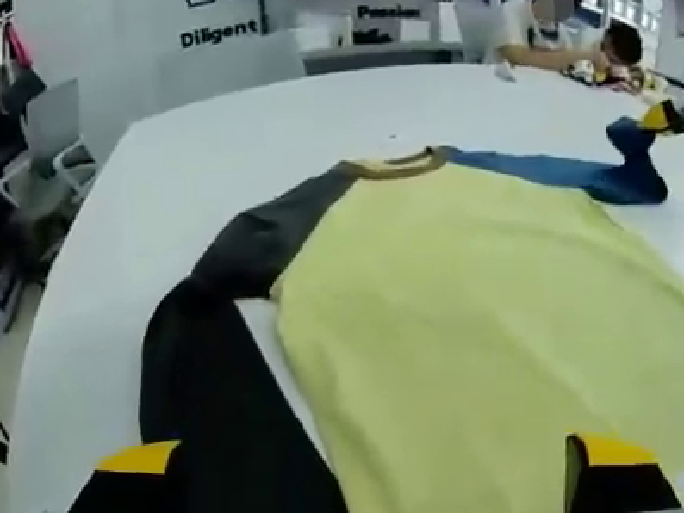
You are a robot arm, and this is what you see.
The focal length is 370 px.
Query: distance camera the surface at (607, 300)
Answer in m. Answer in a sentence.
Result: I'd say 0.232 m.
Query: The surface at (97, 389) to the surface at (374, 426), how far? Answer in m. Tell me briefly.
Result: Just about 0.202 m.
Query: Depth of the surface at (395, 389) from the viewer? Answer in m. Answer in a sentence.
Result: It's about 0.199 m away.
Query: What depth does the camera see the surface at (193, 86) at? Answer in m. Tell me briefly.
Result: Depth: 0.934 m.
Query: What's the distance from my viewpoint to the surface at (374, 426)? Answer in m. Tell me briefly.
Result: Around 0.182 m.
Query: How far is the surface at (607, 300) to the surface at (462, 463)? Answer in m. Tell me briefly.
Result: Roughly 0.181 m.
